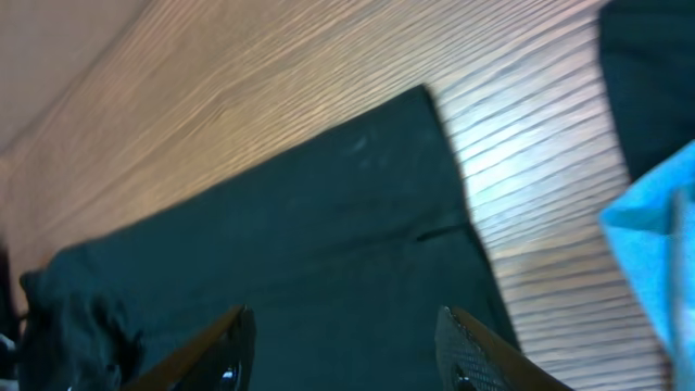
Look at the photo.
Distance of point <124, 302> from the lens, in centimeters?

about 39.9 centimeters

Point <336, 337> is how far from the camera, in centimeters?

about 28.1 centimeters

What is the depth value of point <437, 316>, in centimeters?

about 24.5 centimeters

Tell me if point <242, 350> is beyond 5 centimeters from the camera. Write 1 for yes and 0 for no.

1

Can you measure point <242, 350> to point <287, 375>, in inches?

about 9.7 inches

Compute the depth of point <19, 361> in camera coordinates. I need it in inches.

about 19.0 inches

